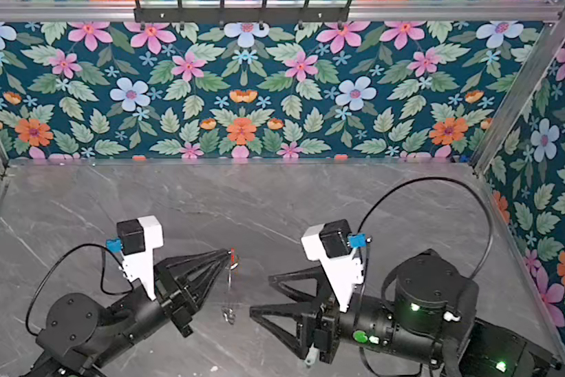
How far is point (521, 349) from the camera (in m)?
0.485
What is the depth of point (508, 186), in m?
1.172
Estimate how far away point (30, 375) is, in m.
0.580
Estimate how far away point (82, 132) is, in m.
1.202
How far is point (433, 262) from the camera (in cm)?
48.6
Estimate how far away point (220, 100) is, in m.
1.134
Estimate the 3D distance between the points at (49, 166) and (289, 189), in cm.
59.3
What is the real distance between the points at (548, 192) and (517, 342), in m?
0.689
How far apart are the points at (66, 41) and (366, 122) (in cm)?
69.2
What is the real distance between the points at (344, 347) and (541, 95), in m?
0.669
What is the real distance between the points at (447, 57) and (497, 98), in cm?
18.0
